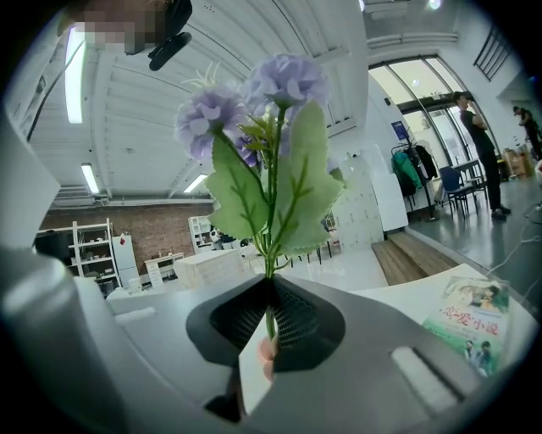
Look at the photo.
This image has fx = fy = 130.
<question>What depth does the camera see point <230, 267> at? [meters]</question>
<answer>1.49</answer>
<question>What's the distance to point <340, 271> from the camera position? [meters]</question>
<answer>1.76</answer>
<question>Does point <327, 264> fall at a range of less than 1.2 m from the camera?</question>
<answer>no</answer>
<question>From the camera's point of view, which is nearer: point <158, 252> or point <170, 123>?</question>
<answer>point <170, 123></answer>
